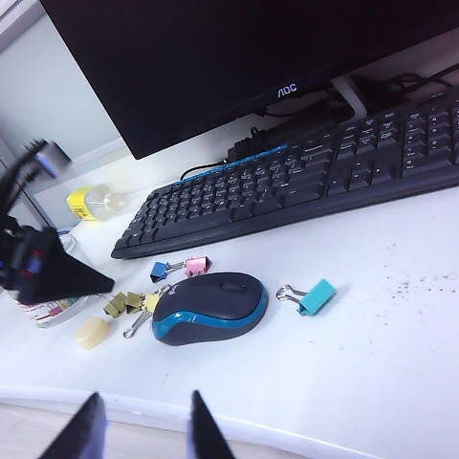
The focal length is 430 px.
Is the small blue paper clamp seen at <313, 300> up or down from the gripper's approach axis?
down
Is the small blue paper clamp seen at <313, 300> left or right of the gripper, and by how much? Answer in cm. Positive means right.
+8.9
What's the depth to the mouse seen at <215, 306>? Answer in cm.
31.9
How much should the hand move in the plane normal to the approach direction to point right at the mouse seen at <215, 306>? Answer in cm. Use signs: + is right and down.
+2.4, +13.4
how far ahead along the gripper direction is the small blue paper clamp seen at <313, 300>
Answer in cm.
16.5
